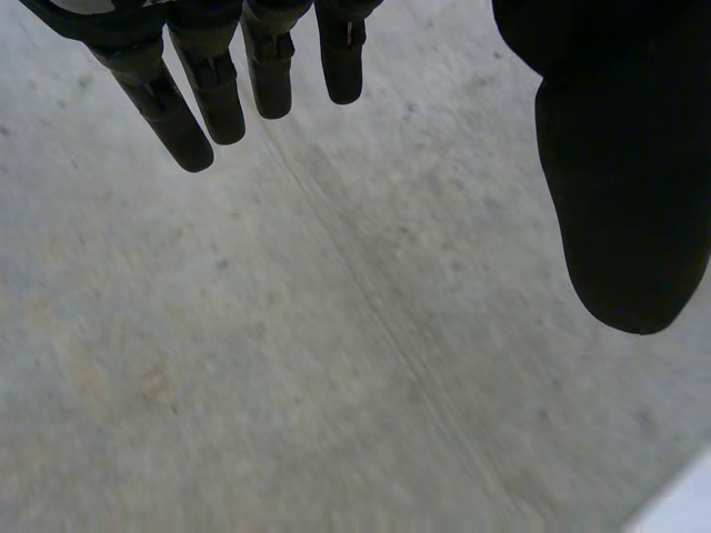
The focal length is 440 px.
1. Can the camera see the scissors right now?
no
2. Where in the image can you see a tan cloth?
no tan cloth in this image
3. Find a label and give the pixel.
not in view
4. What is the Euclidean distance between pixel <102, 187> and pixel <327, 409>, in inches? Round it. Say it as you would aloud.
fourteen inches
5. is the grey concrete floor seen at <334, 368> further away than 30 inches from cam
no
